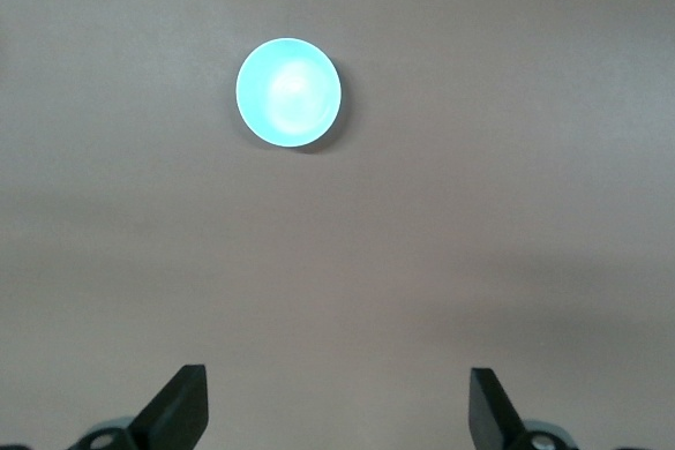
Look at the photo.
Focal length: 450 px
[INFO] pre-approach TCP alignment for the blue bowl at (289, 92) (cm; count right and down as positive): [-8.6, -16.3]
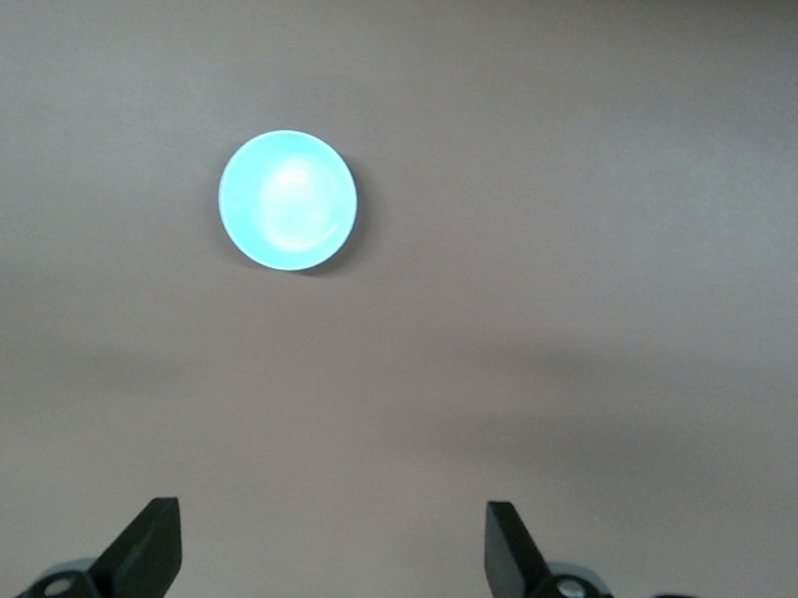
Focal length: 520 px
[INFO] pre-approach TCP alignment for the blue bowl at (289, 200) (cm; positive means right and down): [-6.4, -13.7]
